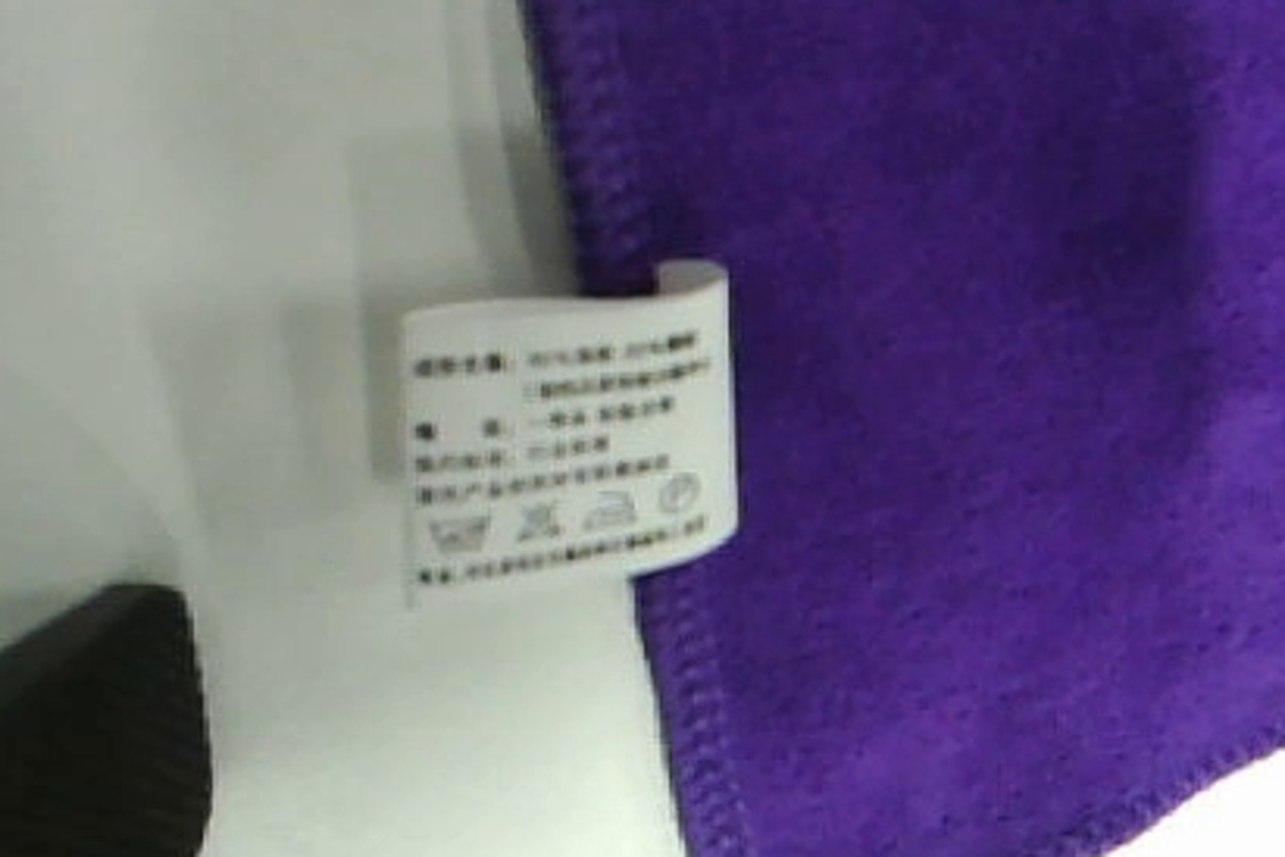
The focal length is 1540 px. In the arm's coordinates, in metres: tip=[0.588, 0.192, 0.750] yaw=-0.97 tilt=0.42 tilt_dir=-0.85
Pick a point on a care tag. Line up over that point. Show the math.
Care tag: pixel (567, 436)
Going straight down, the gripper lands at: (714, 570)
Gap right in the image ≈ -0.016 m
Gap up in the image ≈ 0.019 m
Image right, in the arm's axes = (cos(yaw), sin(yaw)) = (cos(-0.97), sin(-0.97)) = (0.565, -0.825)
Image up, in the arm's axes = (-sin(yaw), cos(yaw)) = (0.825, 0.565)
Move = gap right × image right + gap up × image up = -0.016 × (0.565, -0.825) + 0.019 × (0.825, 0.565) = (0.007, 0.024) m
Target = tip + move = (0.588, 0.192) + (0.007, 0.024) = (0.595, 0.216) m
Length of the move = √(0.007² + 0.024²) = 0.025 m
Lined up already (within 0.02 m)? 0.025 ≥ 0.02, so no
